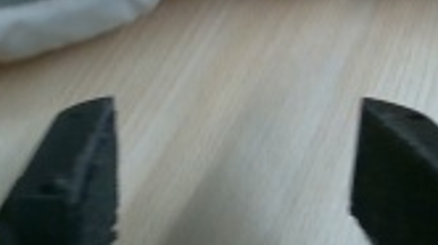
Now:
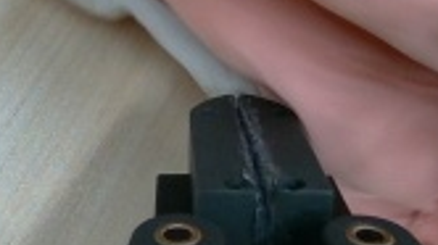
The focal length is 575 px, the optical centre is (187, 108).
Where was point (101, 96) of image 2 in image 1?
out of view
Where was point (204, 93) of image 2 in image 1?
out of view
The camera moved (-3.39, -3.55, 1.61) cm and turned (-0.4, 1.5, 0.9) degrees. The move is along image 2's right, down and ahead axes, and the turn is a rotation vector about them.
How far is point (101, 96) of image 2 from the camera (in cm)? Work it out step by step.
Match in image 1: out of view, so can't triangulate
Depth by eye: about 12.8 cm
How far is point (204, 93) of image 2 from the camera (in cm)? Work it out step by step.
Match in image 1: out of view, so can't triangulate
Depth by eye: about 13.1 cm
